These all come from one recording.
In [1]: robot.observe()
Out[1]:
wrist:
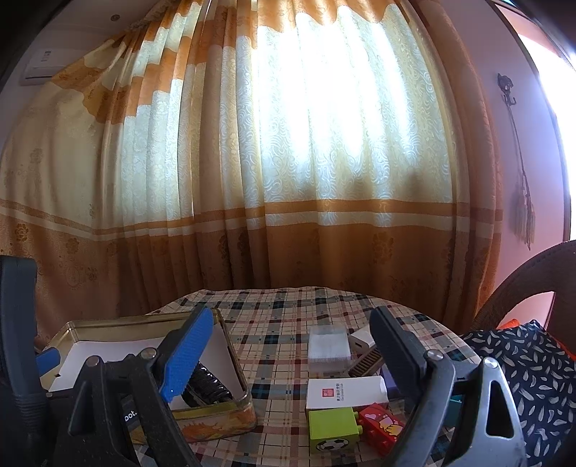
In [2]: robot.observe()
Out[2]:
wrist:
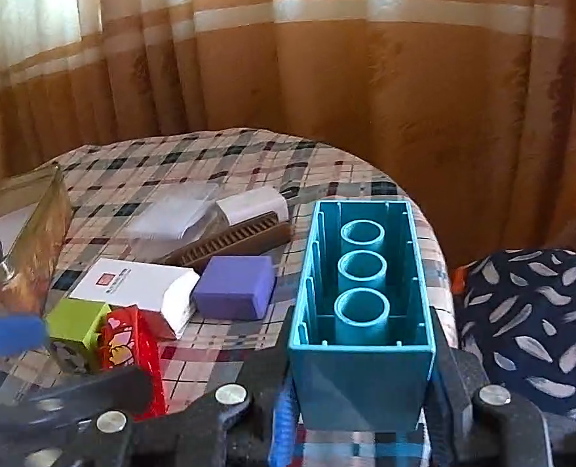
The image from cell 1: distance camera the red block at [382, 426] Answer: 0.120 m
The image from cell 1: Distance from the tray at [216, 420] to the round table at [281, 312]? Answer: 0.259 m
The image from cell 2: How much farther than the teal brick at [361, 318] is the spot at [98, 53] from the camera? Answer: 0.651 m
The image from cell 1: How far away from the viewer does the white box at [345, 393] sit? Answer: 0.170 m
